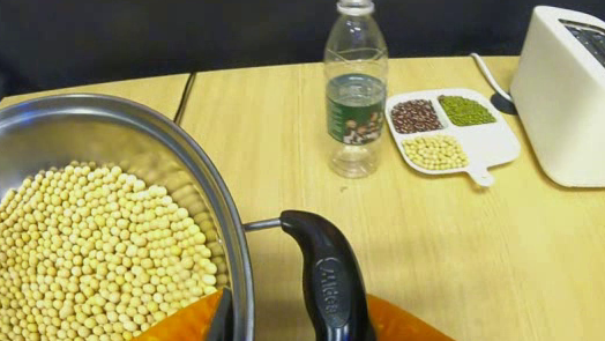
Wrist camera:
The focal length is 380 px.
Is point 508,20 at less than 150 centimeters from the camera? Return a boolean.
True

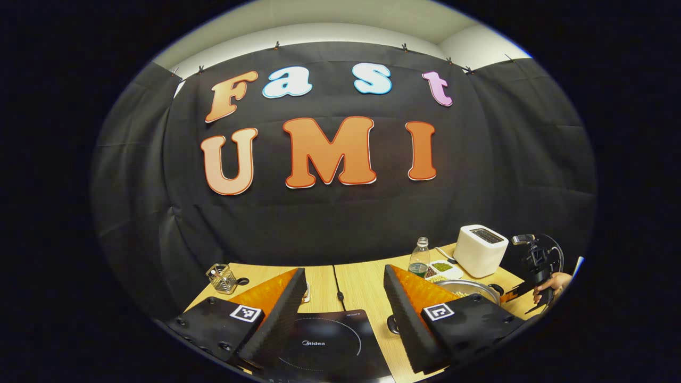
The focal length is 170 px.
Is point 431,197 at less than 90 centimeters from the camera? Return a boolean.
True

